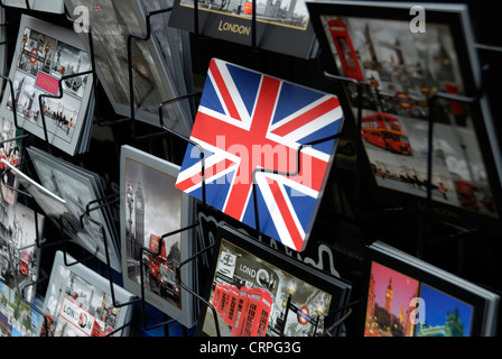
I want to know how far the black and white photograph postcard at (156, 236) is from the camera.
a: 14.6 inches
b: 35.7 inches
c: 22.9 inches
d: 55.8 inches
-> b: 35.7 inches
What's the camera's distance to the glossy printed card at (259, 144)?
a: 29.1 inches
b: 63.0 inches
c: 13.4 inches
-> a: 29.1 inches
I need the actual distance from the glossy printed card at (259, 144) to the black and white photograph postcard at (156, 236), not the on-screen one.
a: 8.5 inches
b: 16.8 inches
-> a: 8.5 inches
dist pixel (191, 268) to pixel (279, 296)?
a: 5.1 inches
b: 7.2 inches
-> a: 5.1 inches
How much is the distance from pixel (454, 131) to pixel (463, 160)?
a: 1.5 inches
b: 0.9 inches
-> b: 0.9 inches
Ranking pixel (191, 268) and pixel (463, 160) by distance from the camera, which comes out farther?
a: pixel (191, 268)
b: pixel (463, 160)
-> a: pixel (191, 268)
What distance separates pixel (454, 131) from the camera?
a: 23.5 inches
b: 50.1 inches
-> a: 23.5 inches
